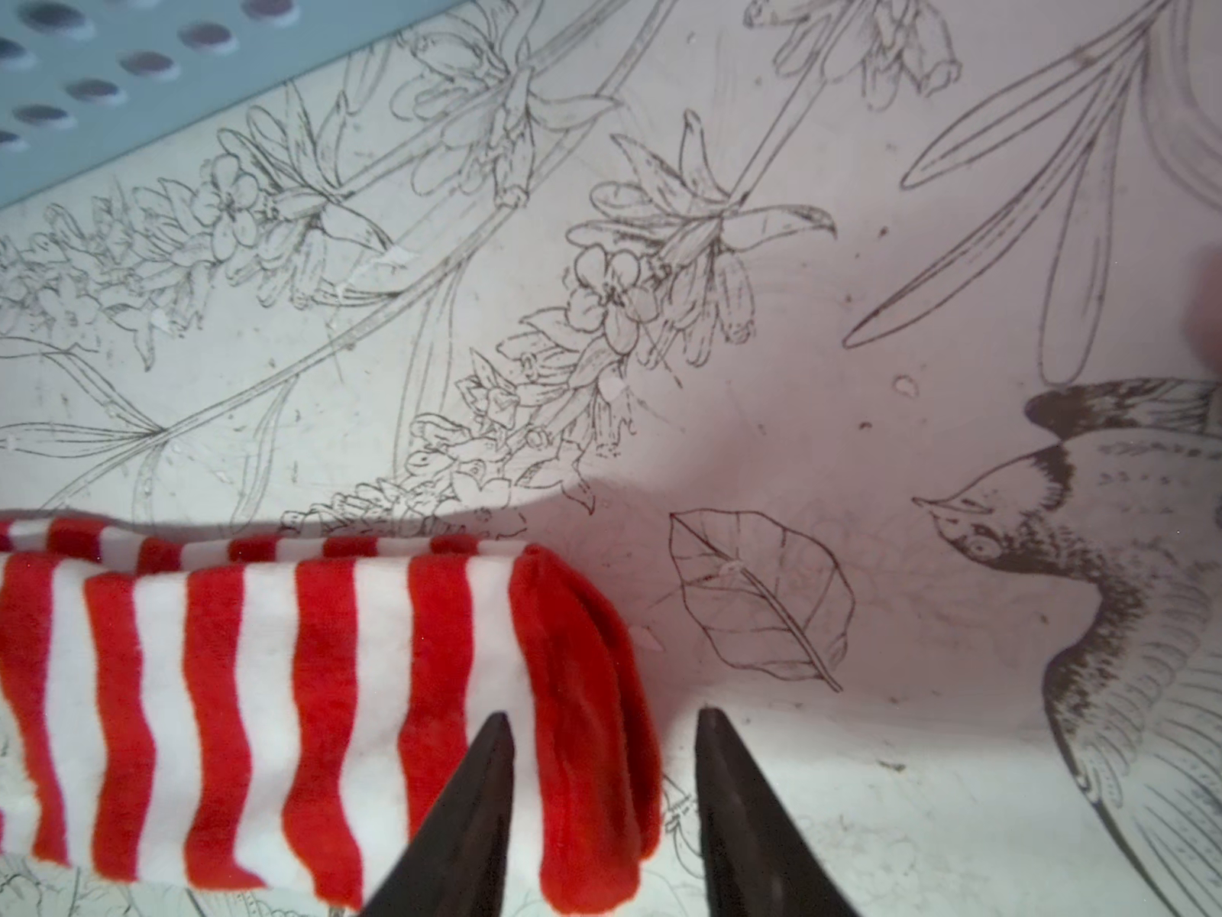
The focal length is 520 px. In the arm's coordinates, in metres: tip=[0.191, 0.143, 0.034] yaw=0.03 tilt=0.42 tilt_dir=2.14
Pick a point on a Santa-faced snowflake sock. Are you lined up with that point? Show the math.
Santa-faced snowflake sock: at (206, 714)
Spot straight below the gripper: (618, 711)
Offset right in the image ~ -0.111 m
Offset up in the image ~ -0.020 m
Image right, in the arm's axes = (cos(yaw), sin(yaw)) = (cos(0.03), sin(0.03)) = (1.000, 0.030)
Image up, in the arm's axes = (-sin(yaw), cos(yaw)) = (-0.030, 1.000)
Move = offset right * image right + offset up * image up = -0.111 * (1.000, 0.030) + (-0.020) * (-0.030, 1.000) = (-0.110, -0.023) m
Target = tip + move = (0.191, 0.143) + (-0.110, -0.023) = (0.081, 0.120) m
Length of the move = sqrt((-0.110)**2 + (-0.023)**2) = 0.112 m
Lined up (within 0.02 m)? 0.112 >= 0.02, so no
